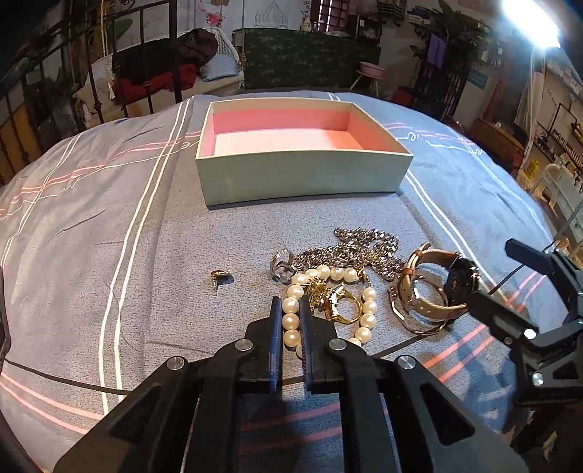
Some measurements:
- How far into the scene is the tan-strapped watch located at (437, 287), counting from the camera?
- 5.8 inches.
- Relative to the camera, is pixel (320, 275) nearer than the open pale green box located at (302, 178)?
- Yes.
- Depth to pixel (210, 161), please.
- 5.9 inches.
